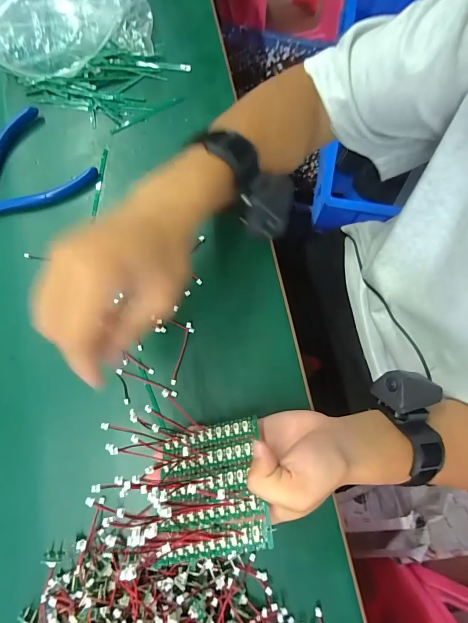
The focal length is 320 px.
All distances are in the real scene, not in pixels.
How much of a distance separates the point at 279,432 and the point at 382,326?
24.3 cm

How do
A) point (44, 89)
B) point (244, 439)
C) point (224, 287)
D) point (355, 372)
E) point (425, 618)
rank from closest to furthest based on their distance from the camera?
1. point (244, 439)
2. point (224, 287)
3. point (44, 89)
4. point (355, 372)
5. point (425, 618)

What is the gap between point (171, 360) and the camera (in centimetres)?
29.9

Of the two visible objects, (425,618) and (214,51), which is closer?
(214,51)

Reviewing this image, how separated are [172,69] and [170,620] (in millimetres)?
511

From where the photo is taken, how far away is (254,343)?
1.028 ft

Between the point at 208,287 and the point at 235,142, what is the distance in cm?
13.0

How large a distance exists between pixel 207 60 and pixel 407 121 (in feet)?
0.769

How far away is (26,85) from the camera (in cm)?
34.6

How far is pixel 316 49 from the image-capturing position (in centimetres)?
83.5

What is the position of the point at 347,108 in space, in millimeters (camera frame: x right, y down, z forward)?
(101, -181, 273)

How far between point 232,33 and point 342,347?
2.784 feet

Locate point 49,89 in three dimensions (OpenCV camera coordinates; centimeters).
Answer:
(-20.1, -24.4, 34.5)

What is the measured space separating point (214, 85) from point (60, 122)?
174 mm

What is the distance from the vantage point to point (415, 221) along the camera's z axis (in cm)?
31.3

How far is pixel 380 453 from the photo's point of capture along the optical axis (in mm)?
249

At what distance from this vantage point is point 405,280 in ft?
1.211

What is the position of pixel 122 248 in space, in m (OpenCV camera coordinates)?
(-0.064, -0.038, 0.185)

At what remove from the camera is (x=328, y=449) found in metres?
0.230

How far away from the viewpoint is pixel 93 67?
13.53 inches

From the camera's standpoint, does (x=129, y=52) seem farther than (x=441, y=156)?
Yes

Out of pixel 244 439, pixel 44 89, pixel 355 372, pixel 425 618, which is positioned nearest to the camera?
pixel 244 439

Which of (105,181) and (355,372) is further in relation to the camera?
(355,372)
